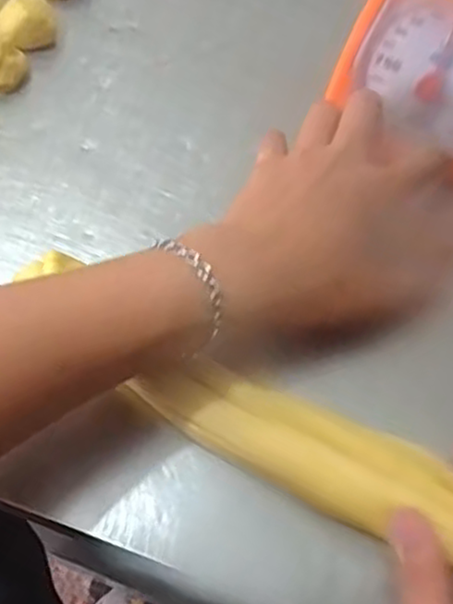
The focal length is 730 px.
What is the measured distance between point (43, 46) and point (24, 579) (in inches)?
17.24

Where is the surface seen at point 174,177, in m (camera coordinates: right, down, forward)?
(-0.036, -0.080, 0.487)

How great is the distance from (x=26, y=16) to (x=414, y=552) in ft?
1.425

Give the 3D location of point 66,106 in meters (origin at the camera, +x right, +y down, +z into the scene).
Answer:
(-0.113, -0.135, 0.517)

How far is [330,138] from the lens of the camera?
1.424ft

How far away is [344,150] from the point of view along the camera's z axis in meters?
0.426

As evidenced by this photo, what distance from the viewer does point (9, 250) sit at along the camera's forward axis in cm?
45.2

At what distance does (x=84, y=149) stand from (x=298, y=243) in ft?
0.597

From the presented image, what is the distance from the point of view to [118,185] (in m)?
0.481

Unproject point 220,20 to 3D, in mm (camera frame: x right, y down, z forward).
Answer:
(-7, -203, 554)

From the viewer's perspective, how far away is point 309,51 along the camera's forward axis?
1.832ft

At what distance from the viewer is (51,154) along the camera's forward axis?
19.44 inches

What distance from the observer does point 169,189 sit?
0.480 m

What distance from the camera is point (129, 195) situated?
1.562ft

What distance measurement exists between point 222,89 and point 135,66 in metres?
0.067

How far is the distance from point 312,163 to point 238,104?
0.122 metres

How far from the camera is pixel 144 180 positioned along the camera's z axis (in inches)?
19.02
